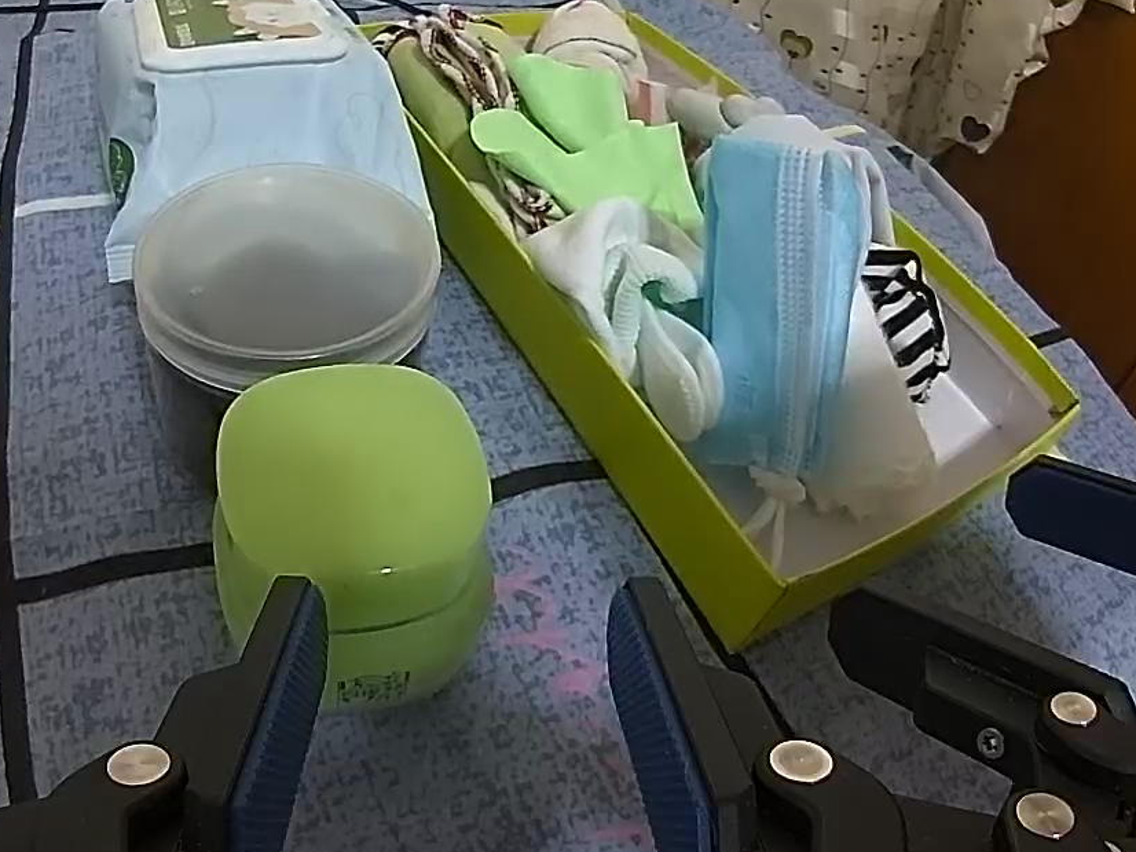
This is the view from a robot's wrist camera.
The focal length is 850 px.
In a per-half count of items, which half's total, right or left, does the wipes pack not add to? Right
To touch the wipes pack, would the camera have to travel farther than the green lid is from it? Yes
